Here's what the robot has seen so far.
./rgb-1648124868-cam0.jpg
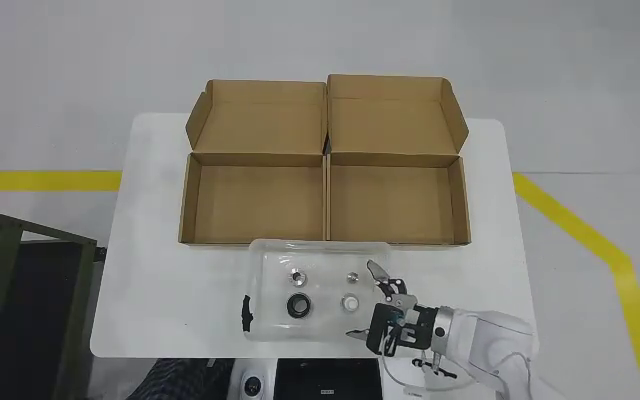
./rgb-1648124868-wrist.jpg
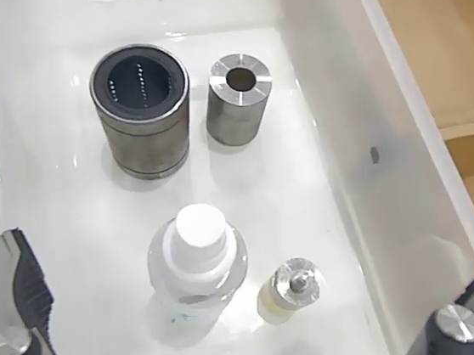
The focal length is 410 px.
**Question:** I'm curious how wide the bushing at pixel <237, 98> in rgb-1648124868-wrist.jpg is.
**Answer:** 34 mm

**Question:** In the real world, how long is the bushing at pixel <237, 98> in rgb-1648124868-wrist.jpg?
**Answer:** Maybe 60 mm.

